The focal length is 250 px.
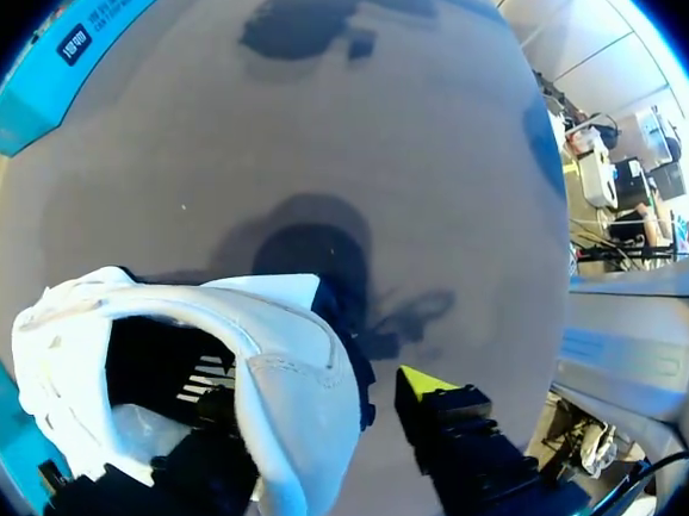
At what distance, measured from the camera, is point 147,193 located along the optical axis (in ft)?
0.467

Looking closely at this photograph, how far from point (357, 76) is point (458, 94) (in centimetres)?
9.9

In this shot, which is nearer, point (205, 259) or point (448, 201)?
point (205, 259)

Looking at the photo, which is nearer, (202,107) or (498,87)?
(202,107)

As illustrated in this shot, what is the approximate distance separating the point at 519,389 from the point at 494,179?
197 millimetres

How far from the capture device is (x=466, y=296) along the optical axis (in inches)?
6.72

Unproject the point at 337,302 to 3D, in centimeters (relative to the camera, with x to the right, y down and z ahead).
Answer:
(-0.4, 2.8, 15.7)

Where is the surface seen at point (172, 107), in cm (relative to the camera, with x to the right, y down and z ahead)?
(-14.6, -13.1, 14.9)

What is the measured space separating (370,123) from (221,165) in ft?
0.367

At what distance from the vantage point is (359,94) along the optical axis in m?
0.171

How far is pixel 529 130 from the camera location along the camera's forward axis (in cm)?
20.0

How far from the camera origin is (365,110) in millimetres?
171

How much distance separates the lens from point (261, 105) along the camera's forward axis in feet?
0.524

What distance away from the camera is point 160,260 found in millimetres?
141

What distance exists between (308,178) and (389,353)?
0.129 meters

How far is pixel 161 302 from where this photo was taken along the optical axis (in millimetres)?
66

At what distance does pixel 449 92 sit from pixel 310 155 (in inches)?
5.98

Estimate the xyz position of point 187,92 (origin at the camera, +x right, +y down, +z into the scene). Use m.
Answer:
(-0.135, -0.146, 0.152)

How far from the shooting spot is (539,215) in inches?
7.47

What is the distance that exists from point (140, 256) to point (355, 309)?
0.528 feet

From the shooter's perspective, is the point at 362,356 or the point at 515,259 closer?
the point at 362,356
